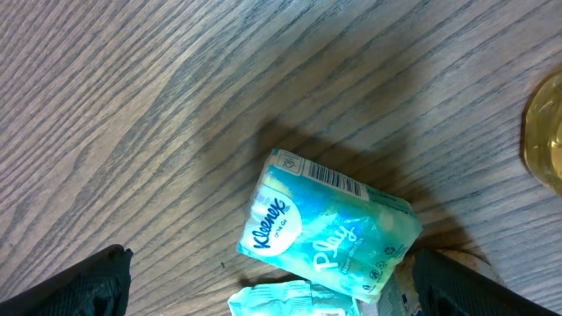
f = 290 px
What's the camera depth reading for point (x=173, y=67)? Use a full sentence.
Point (x=173, y=67) sits 0.138 metres from the camera.
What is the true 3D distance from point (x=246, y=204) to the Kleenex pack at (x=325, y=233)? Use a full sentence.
Between point (x=246, y=204) and the Kleenex pack at (x=325, y=233), the distance is 0.053 metres.
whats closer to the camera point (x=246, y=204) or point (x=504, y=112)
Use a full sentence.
Weighing point (x=246, y=204) against point (x=504, y=112) for camera distance, the nearer is point (x=504, y=112).
